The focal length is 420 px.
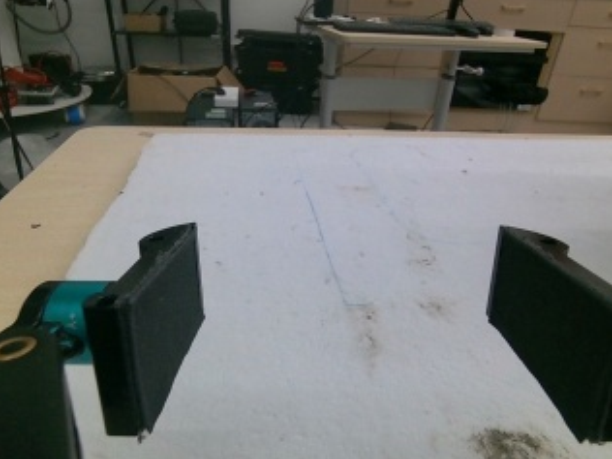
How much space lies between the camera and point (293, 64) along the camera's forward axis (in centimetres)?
266.3

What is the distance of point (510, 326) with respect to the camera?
103 millimetres

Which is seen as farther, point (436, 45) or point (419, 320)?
point (436, 45)

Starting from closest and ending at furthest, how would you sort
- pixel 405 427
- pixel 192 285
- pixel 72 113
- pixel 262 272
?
1. pixel 192 285
2. pixel 405 427
3. pixel 262 272
4. pixel 72 113

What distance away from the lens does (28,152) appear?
6.574 feet

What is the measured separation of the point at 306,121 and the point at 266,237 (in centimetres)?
264.5

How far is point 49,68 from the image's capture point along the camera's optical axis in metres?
2.567

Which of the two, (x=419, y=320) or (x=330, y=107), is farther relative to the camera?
(x=330, y=107)

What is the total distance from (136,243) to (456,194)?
0.763 feet

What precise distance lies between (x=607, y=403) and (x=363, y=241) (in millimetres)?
190

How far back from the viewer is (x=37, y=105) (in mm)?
2276

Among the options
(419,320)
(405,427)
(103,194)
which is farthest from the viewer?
(103,194)

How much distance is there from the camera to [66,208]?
30.8cm

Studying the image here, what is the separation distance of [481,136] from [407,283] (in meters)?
0.313

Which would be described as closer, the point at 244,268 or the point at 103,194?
the point at 244,268

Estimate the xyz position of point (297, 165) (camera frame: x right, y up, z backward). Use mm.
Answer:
(-8, 55, -361)

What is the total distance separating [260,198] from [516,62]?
2.867 metres

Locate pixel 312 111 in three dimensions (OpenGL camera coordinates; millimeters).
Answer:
(44, 789, -2810)

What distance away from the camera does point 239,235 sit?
0.257 meters

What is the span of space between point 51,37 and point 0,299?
3194 mm

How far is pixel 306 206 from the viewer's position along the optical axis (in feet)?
0.971

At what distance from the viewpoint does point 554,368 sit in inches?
3.28

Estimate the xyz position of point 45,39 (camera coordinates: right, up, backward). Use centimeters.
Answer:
(-170.4, 124.2, -272.2)
